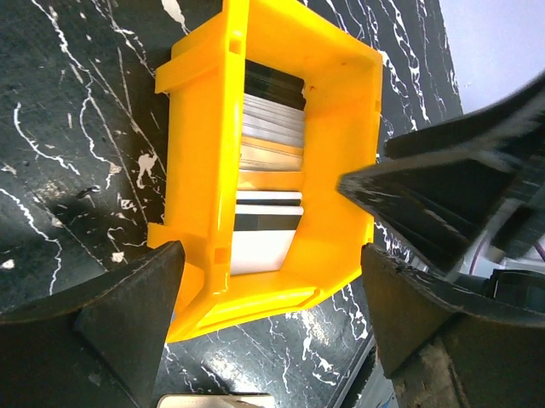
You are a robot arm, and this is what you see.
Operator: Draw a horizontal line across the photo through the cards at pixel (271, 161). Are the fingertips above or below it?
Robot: below
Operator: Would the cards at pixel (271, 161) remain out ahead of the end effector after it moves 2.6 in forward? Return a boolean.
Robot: true
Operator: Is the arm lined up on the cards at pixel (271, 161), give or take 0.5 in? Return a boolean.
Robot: false
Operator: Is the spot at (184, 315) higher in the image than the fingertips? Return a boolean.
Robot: false
